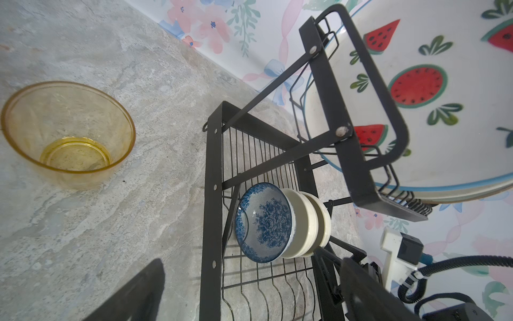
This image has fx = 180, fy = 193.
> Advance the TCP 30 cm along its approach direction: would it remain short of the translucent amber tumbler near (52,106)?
No
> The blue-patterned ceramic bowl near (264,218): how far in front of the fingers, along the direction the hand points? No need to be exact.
Estimated 19 cm.
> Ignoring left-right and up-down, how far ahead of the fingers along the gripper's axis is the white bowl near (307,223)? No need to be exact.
The white bowl near (307,223): 16 cm.
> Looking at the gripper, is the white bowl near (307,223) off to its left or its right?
Right, I think.
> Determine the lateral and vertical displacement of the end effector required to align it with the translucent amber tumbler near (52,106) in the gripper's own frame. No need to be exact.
The in-plane displacement from the gripper axis to the translucent amber tumbler near (52,106) amounts to 19 cm to the left and 6 cm up.
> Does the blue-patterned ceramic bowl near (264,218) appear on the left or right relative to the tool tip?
Going by the photo, right.
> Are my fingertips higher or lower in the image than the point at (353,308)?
In the image, the fingertips appear higher than the point at (353,308).
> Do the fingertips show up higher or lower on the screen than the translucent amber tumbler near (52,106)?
In the photo, the fingertips appear lower than the translucent amber tumbler near (52,106).
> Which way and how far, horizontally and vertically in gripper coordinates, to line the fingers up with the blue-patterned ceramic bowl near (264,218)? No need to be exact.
The gripper should go 3 cm to the right and 14 cm down.
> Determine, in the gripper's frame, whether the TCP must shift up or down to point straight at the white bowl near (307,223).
In the gripper frame, pointing straight at the white bowl near (307,223) requires the gripper to move down.
